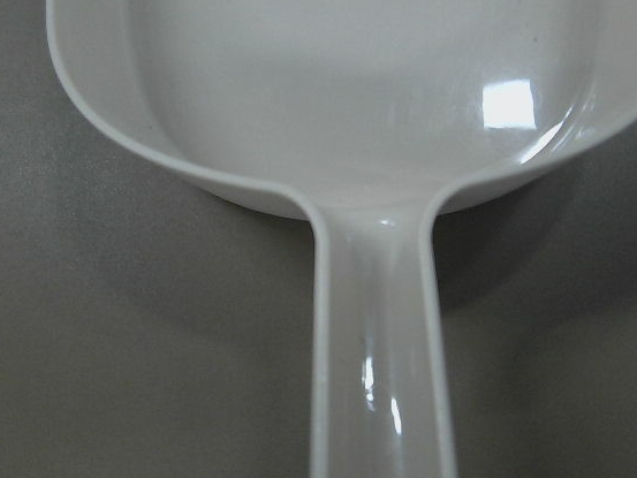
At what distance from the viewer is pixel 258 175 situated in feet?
0.681

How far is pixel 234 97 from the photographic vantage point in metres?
0.220

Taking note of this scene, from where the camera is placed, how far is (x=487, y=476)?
0.182 meters

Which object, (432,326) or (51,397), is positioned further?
(51,397)

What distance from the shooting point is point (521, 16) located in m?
0.218

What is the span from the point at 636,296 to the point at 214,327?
0.155m

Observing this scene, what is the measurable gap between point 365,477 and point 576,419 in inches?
3.86

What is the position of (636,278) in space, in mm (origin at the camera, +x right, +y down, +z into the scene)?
(117, 14, 193)

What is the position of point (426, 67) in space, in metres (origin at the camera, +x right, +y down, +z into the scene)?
(0.044, -0.070, 0.216)

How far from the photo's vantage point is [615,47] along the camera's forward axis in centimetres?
19.1

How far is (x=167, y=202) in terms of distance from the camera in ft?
0.700

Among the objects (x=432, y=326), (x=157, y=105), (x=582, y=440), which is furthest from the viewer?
(x=157, y=105)

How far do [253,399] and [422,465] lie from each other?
8.5 cm

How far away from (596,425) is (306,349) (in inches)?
4.11

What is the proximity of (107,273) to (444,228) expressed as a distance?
130 millimetres

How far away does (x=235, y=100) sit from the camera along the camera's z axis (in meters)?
0.219

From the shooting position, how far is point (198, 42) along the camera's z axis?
0.226m

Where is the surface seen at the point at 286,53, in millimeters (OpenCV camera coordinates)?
(-13, -77, 223)

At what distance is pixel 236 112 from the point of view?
218 mm

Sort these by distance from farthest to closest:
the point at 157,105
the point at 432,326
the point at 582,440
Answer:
the point at 157,105, the point at 582,440, the point at 432,326

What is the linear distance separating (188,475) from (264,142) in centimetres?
12.6

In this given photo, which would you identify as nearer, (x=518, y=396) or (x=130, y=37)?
(x=518, y=396)
